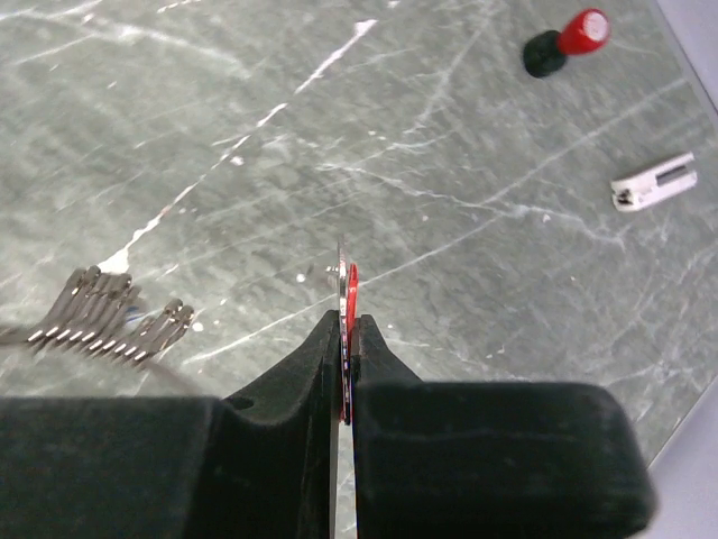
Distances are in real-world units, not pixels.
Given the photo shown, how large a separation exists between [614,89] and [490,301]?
272 mm

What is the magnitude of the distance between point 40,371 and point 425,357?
32.5 cm

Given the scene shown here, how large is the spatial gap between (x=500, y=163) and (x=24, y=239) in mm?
416

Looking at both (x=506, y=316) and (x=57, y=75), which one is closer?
(x=57, y=75)

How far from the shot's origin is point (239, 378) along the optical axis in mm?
383

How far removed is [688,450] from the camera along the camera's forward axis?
583 millimetres

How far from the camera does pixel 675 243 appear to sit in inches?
20.85

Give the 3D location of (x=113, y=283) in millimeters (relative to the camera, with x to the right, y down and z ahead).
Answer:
(-200, 14, 346)

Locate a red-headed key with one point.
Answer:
(352, 288)

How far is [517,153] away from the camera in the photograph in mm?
449

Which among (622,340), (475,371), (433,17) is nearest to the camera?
(433,17)

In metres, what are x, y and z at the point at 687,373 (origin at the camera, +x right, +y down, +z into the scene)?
(0.408, 0.136, 0.556)

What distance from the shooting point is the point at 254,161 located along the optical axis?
14.58 inches

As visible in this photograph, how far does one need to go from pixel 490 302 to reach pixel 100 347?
0.357 m

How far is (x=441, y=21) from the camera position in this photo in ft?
1.347

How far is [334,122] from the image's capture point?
0.388 meters

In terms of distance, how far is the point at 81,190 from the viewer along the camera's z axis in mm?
333

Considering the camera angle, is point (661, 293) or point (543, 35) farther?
point (661, 293)
